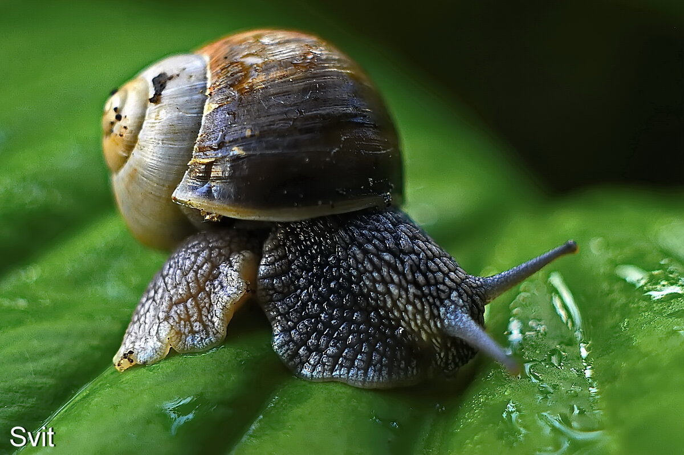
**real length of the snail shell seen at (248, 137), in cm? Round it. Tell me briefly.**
The span of the snail shell seen at (248, 137) along its longest direction is 3 centimetres.

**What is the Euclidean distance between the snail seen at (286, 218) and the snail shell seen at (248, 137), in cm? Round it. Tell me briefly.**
Straight-line distance, the snail seen at (286, 218) to the snail shell seen at (248, 137): 1 centimetre.

